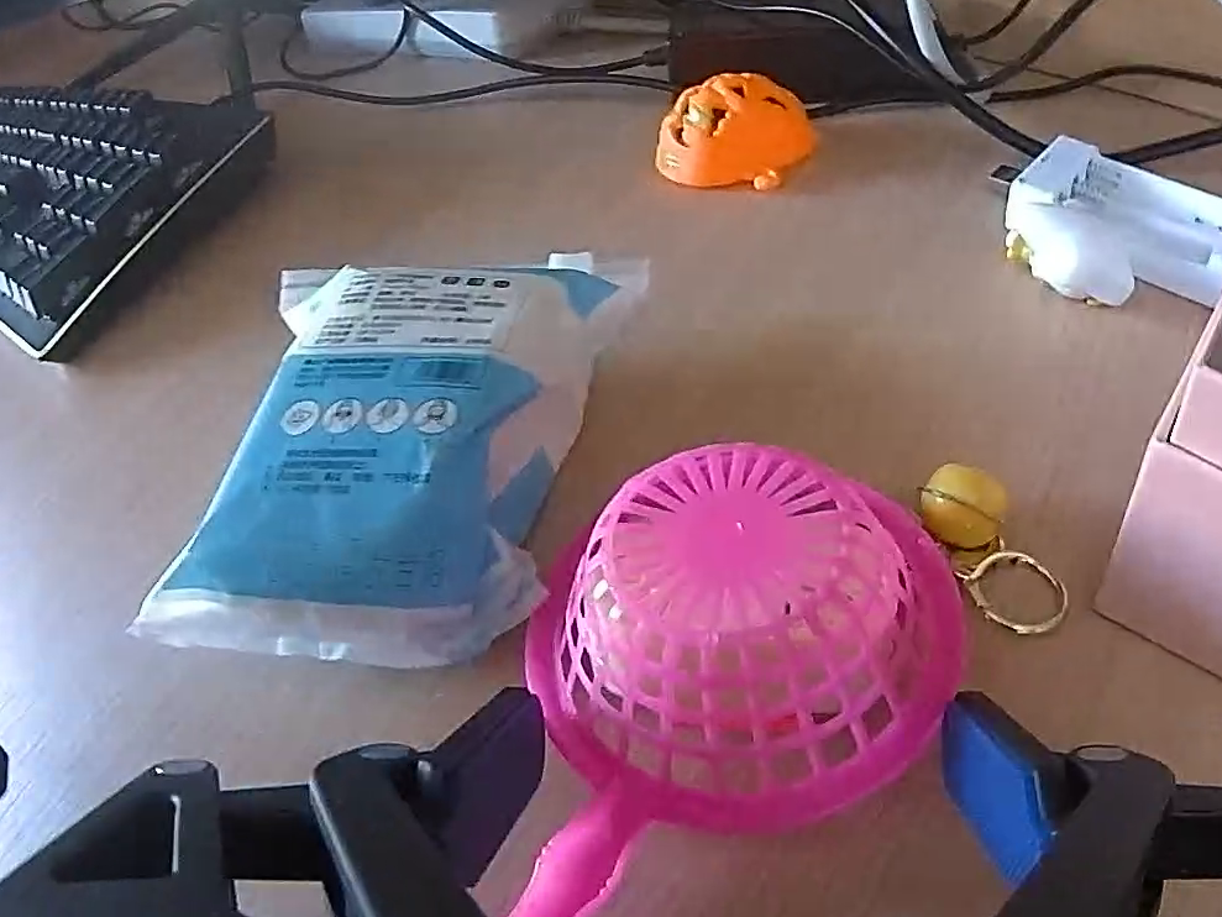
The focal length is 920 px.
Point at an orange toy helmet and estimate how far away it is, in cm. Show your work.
Pixel: (734, 131)
Opposite edges: (659, 130), (815, 133)
Span in pixels = √((815 − 659)² + (133 − 130)²) = 156 px
Real span ≈ 5.5 cm
Depth = focal length × real span / span in pixels = 920 × 5.5 / 156 = 32.4 cm
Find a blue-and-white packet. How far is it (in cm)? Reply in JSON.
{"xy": [394, 459], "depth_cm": 17.1}
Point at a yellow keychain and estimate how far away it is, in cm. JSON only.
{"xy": [975, 520], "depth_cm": 19.0}
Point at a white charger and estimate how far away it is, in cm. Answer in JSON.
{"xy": [1123, 224], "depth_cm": 25.8}
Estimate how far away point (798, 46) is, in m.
0.329
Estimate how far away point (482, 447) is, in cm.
18.4
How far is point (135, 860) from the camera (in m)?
0.068
